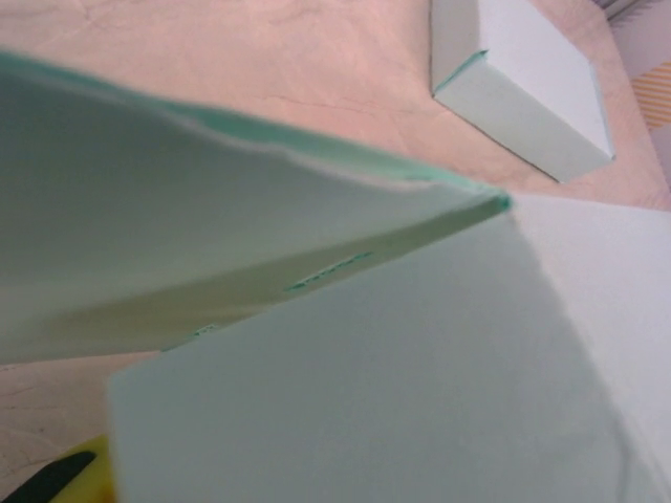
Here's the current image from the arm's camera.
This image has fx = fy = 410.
(1) How distant is the paper box @ [506, 70] from the gripper fingertips?
Solution: 23.8 centimeters.
